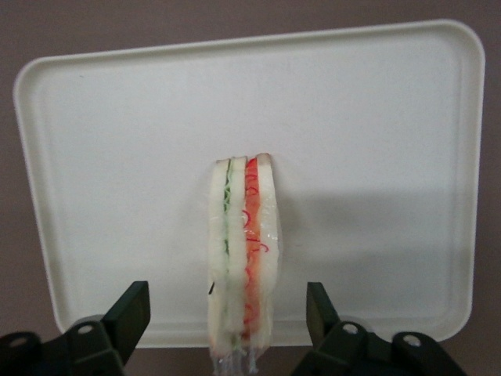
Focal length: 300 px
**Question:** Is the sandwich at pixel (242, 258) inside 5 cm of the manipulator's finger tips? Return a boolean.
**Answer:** True

